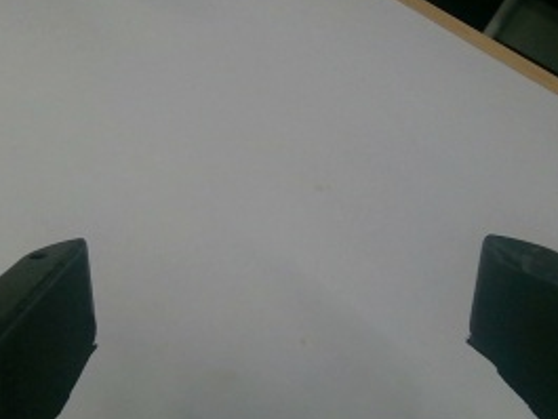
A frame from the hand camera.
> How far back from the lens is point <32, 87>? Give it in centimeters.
I'd say 21.4 centimeters.
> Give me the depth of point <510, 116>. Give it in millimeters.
331 millimeters from the camera.
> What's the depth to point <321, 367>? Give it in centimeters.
Point <321, 367> sits about 16.6 centimeters away.
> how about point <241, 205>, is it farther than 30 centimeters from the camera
no
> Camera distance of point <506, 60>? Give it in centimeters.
41.2 centimeters or so.
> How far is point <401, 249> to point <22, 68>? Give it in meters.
Roughly 0.205 meters in a straight line.
